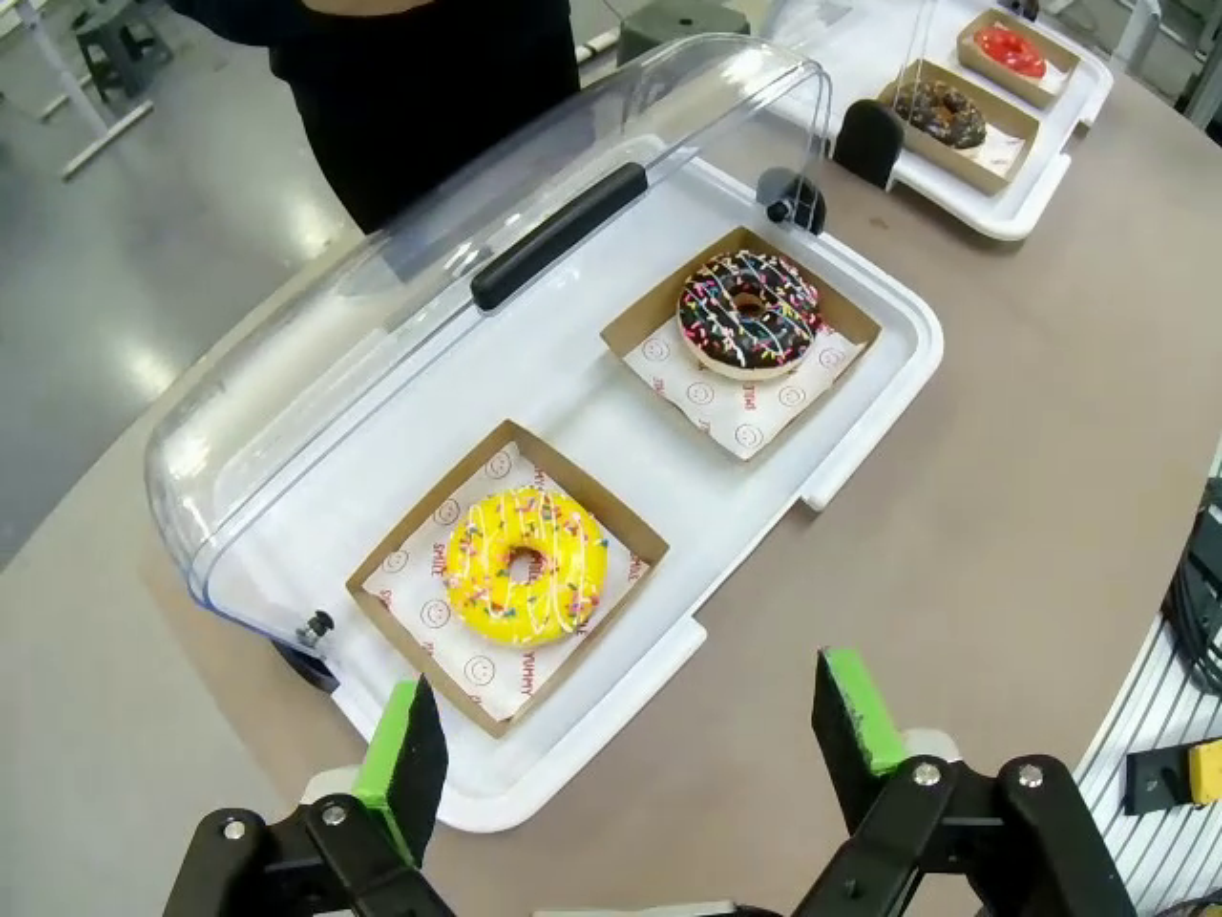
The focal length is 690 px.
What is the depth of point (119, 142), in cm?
205.4
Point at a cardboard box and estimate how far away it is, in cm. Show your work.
Position in the image: (583, 488)
Edges: (418, 670), (593, 477)
Span in pixels = sqrt((593 - 418)^2 + (670 - 477)^2) = 261 px
Physical span ≈ 15.1 cm
Depth = focal length * physical span / span in pixels = 690 * 15.1 / 261 = 39.9 cm
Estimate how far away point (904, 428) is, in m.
0.440
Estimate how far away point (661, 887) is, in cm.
33.7
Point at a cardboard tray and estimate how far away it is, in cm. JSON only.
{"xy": [974, 58], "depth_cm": 58.1}
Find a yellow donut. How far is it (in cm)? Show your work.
Position in the image: (531, 612)
Edges: (445, 566), (606, 566)
Span in pixels = 606 - 445 = 161 px
Physical span ≈ 9.1 cm
Depth = focal length * physical span / span in pixels = 690 * 9.1 / 161 = 39.0 cm
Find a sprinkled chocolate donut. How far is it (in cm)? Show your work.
Position in the image: (749, 310)
Edges: (678, 315), (818, 315)
Span in pixels = 818 - 678 = 140 px
Physical span ≈ 9.2 cm
Depth = focal length * physical span / span in pixels = 690 * 9.2 / 140 = 45.3 cm
